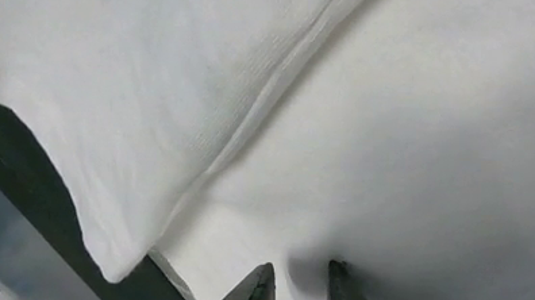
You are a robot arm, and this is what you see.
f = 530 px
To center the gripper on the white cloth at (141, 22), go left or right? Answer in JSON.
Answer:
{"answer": "left"}
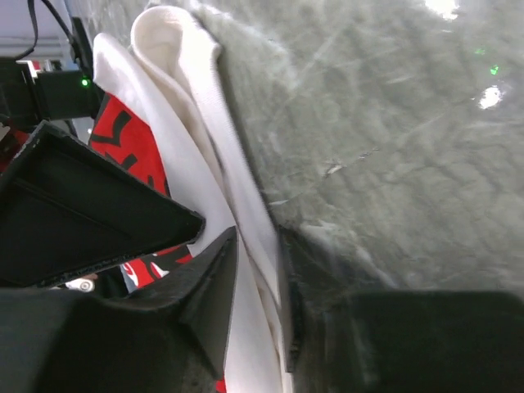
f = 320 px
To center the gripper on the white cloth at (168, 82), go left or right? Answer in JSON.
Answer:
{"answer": "left"}
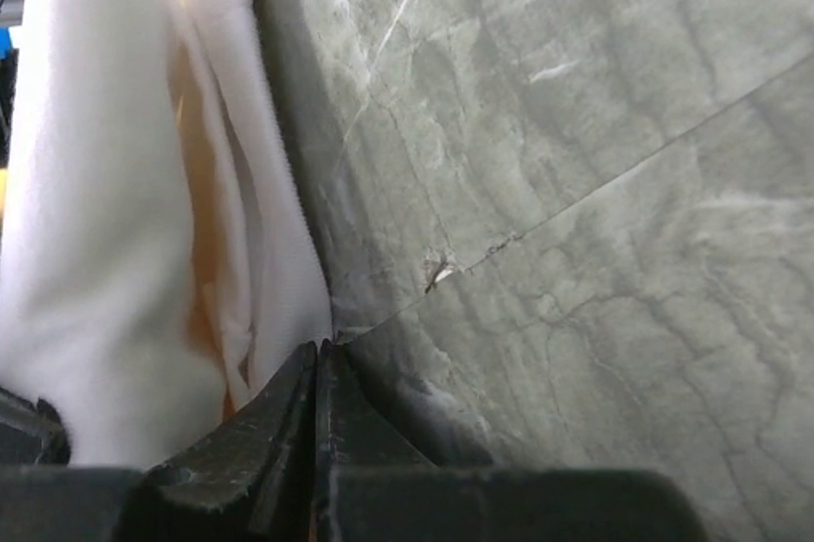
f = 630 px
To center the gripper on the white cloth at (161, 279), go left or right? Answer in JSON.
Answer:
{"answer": "left"}
